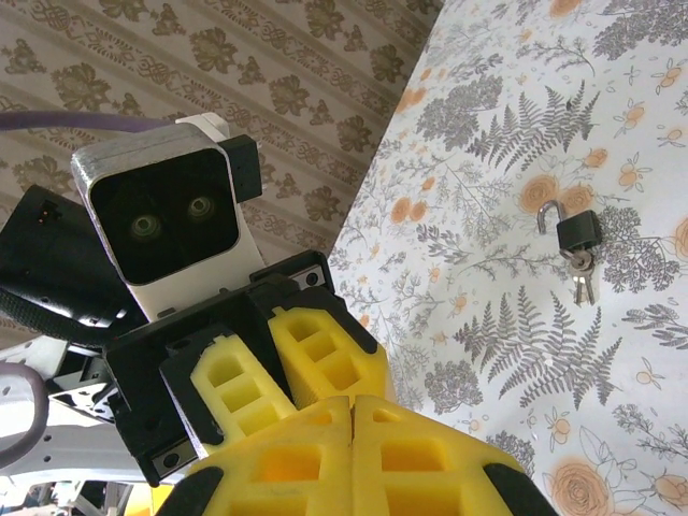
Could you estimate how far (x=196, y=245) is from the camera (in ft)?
0.495

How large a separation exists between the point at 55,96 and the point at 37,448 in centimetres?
46.8

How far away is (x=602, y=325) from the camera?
1.021 ft

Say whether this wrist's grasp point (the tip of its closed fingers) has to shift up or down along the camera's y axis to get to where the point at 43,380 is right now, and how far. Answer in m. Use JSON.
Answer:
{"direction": "down", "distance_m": 0.043}

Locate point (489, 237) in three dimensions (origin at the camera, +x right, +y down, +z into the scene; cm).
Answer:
(14.8, -2.1, 43.5)

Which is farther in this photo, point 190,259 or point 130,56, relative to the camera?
point 130,56

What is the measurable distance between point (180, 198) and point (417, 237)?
425 millimetres

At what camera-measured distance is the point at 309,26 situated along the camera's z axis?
0.697 meters

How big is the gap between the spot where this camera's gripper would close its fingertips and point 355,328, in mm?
51

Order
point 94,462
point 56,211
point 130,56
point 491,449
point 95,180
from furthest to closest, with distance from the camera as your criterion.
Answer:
point 130,56 > point 94,462 > point 56,211 > point 95,180 > point 491,449

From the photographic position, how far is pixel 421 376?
0.445 m

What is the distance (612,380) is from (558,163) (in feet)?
0.667

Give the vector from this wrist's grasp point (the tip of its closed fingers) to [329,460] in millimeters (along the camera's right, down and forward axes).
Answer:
(-4, -3, -27)

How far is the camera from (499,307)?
0.394 meters

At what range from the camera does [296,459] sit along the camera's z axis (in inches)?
2.89

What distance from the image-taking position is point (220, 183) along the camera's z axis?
0.141 m

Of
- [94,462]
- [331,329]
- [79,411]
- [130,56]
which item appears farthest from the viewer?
[130,56]

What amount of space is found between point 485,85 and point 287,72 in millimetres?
337

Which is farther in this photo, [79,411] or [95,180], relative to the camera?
[79,411]

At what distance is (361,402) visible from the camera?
0.085m

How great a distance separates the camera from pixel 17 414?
0.269 m

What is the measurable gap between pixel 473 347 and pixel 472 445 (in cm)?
35.3

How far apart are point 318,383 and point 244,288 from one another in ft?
0.186

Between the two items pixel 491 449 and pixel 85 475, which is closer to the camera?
pixel 491 449

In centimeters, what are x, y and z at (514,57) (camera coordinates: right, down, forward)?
(20.2, -24.1, 50.1)

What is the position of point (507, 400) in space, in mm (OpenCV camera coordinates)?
(136, 121, 353)

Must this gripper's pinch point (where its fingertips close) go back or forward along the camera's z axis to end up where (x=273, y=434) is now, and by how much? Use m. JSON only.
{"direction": "back", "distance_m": 0.019}
